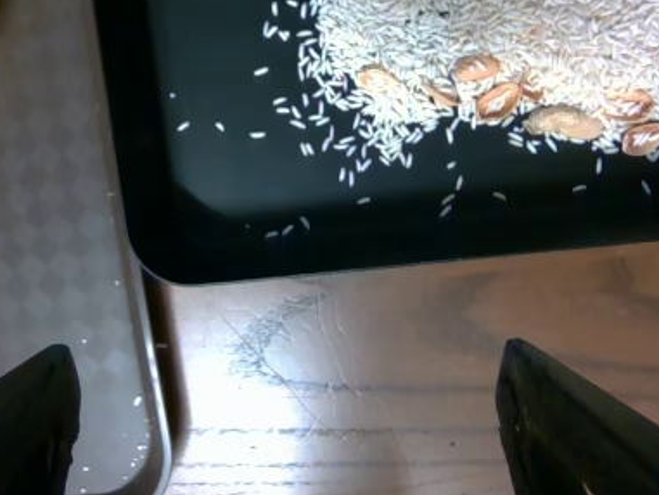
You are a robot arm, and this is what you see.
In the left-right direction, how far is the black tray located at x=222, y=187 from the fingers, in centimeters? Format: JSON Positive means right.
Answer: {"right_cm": -2.6}
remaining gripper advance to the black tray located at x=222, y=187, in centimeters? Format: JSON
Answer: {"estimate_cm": 16.5}
